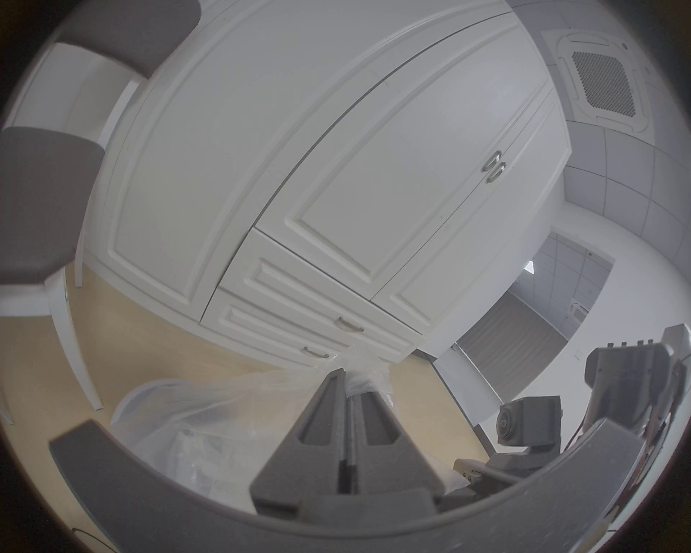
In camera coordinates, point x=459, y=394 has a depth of 1.91 metres.
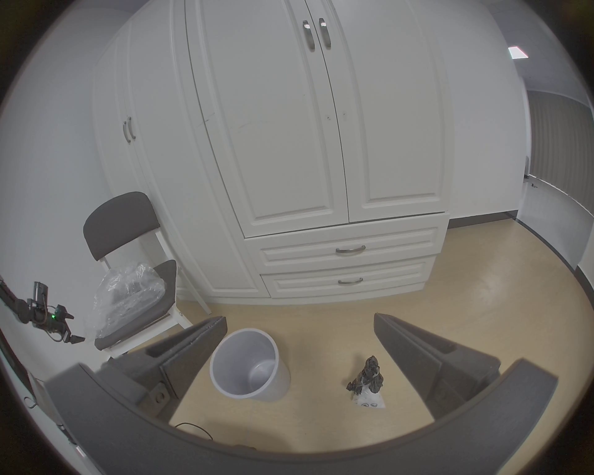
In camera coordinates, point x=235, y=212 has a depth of 0.56 metres.
